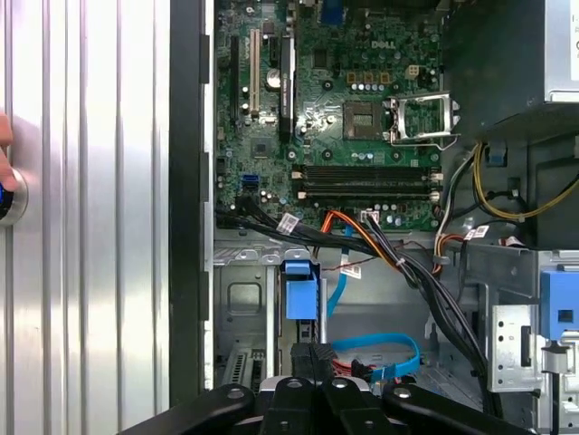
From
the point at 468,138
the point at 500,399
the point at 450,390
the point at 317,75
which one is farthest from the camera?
the point at 317,75

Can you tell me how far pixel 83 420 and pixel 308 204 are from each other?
1.129ft

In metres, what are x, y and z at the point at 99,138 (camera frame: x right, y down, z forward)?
(-0.209, -0.092, 0.395)

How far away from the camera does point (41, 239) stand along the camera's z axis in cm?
39.0

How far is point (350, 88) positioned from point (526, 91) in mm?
167

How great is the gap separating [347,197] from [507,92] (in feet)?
0.545

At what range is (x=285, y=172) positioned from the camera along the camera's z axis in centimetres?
38.4

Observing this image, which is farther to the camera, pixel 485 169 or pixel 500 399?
pixel 485 169

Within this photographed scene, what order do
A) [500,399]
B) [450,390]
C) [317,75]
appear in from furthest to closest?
1. [317,75]
2. [450,390]
3. [500,399]

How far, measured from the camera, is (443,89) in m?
0.392

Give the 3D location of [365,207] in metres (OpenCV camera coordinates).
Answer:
(0.083, -0.015, 0.380)

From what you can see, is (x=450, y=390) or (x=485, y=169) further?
(x=485, y=169)

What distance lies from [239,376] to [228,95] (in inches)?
11.03

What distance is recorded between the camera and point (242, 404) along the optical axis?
10.4 cm

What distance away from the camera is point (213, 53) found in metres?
0.232

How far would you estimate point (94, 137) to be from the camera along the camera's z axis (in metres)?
0.395

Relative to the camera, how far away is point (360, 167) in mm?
383

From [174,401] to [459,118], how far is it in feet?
1.171

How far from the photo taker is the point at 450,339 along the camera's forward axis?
28.6 centimetres

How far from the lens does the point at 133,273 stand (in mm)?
395

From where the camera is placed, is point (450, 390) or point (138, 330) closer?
point (450, 390)

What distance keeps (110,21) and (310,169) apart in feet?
0.916

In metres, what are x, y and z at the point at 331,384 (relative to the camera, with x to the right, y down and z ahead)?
(0.015, 0.054, 0.119)
